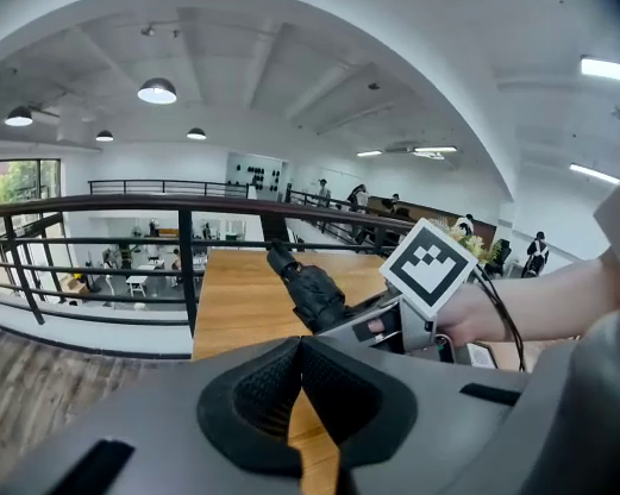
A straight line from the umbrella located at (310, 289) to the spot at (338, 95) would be 5.28 meters long.
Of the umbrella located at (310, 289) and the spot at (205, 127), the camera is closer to the umbrella located at (310, 289).
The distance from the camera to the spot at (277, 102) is 4.57 meters.
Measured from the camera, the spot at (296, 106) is 4.66 meters away.
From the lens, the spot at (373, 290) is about 0.72 meters away.
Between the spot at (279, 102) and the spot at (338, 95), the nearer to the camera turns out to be the spot at (338, 95).
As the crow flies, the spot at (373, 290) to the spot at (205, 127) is 6.94 meters.
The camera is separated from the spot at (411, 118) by 3.89 meters.
